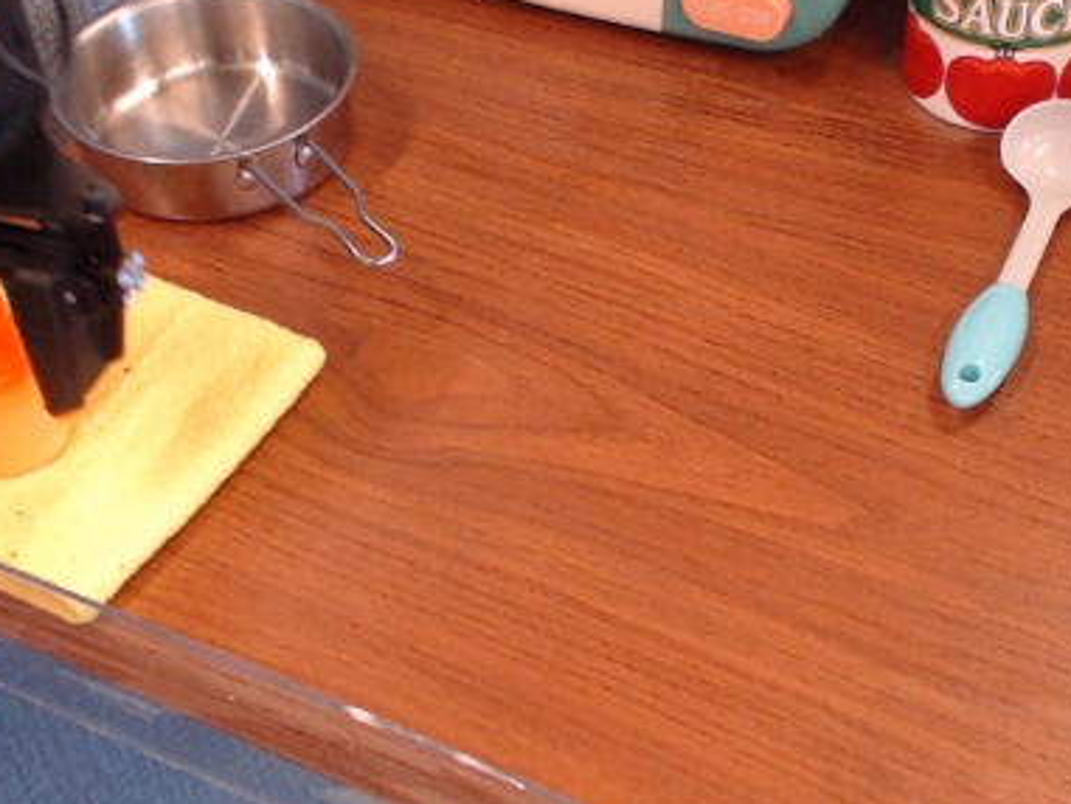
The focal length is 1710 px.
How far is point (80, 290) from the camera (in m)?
0.404
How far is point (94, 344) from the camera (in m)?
0.433
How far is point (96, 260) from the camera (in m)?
0.402
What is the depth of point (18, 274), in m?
0.398
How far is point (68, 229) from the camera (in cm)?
39.9
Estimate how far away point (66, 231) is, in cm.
39.8
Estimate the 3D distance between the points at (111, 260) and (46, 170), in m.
0.025
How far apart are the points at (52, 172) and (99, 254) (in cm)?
2.1
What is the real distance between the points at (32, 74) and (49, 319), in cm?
6.0
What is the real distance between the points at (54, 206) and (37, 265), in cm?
1.7
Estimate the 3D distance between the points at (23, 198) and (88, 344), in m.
0.052
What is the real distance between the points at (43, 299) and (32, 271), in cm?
0.8
